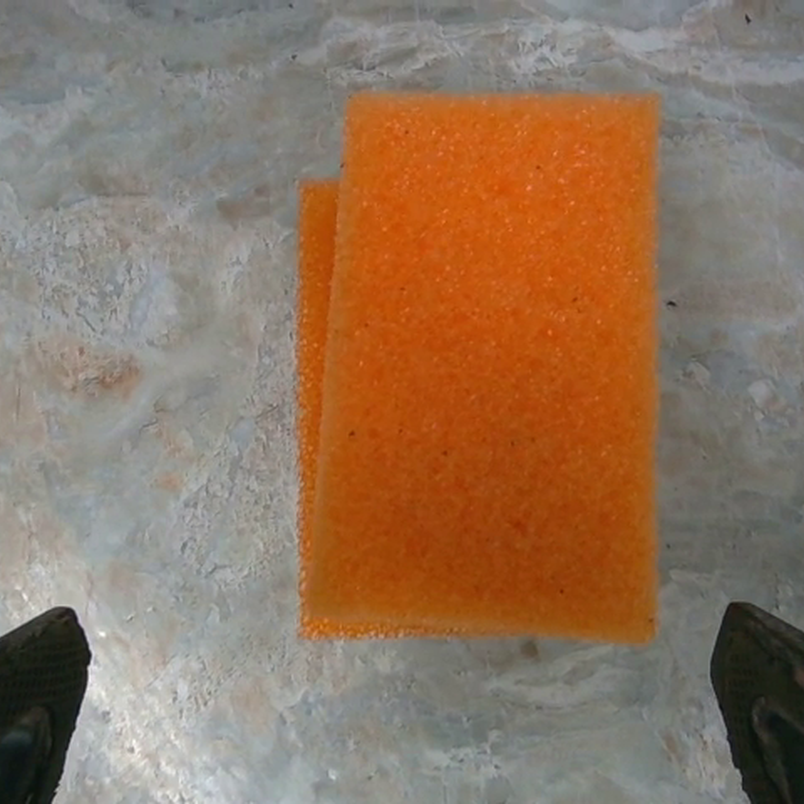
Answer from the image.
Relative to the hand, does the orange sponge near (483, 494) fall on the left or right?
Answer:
Right.
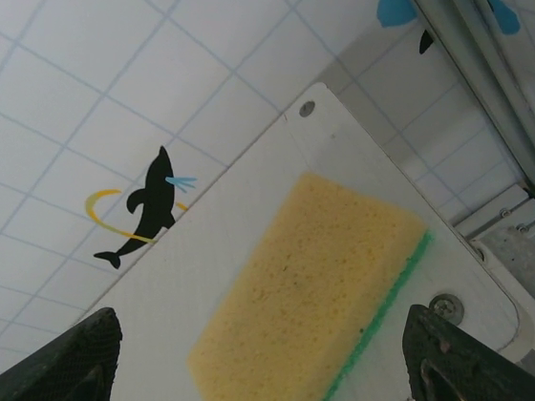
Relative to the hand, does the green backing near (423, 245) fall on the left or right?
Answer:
Right.
